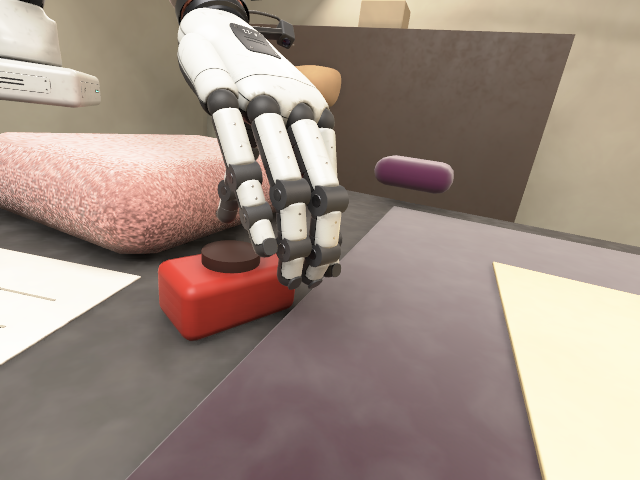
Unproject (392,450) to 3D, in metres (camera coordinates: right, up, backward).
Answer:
(0.047, -0.136, -0.219)

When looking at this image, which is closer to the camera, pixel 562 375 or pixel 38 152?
pixel 562 375

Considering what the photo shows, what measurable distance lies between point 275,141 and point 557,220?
240.0cm

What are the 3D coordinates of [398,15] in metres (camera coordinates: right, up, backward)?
(0.341, 0.975, -1.474)

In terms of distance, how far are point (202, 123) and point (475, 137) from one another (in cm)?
219.4

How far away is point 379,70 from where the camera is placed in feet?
4.974

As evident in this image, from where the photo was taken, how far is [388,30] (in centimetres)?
146.0

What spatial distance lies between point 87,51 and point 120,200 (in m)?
2.047

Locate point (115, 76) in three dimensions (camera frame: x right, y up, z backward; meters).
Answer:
(-1.231, 0.984, -2.043)

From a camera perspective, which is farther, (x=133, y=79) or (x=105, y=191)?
(x=133, y=79)

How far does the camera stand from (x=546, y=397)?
10.75 inches

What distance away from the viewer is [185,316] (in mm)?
304

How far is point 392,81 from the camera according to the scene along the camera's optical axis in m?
1.508

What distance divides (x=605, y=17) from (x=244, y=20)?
235.0 centimetres

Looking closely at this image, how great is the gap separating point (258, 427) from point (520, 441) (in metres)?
0.182

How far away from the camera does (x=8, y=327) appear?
0.306 metres

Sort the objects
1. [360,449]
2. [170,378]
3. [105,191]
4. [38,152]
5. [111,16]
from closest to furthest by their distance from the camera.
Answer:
[360,449] < [170,378] < [105,191] < [38,152] < [111,16]

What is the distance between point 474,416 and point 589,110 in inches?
91.57

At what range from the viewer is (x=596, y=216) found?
2.025m

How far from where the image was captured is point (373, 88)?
5.072 feet

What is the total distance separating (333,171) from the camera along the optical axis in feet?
0.830

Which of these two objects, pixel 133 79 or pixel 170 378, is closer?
pixel 170 378

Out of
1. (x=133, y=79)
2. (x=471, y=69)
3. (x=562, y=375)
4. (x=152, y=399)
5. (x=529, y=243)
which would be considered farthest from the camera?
(x=133, y=79)
